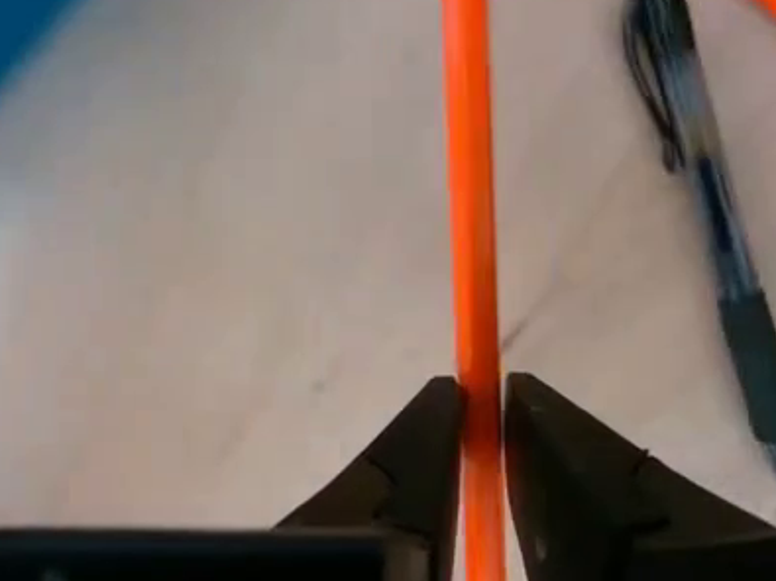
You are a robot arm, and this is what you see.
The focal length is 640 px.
How would you describe where the held pencil near column 466, row 175 is, relative to the fingers, on all three gripper axes?
[1] left by 0.1 in, then up by 1.6 in, then back by 0.0 in
[2] left by 0.1 in, then down by 1.6 in, then back by 0.0 in
Answer:
1
